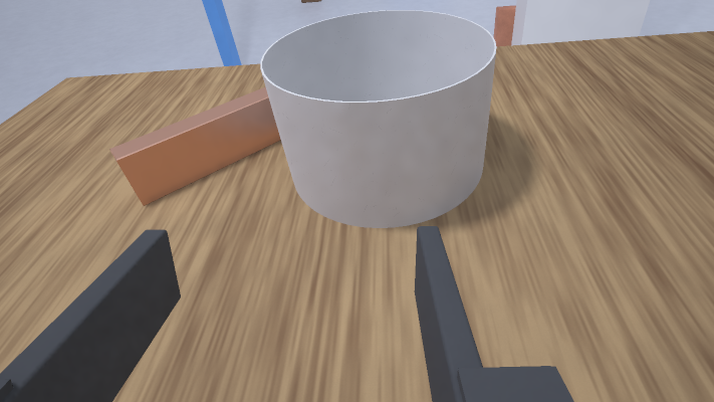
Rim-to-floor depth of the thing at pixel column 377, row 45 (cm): 11
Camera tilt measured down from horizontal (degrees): 42
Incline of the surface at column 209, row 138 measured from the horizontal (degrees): 90
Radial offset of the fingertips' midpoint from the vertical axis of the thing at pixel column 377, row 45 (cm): 24
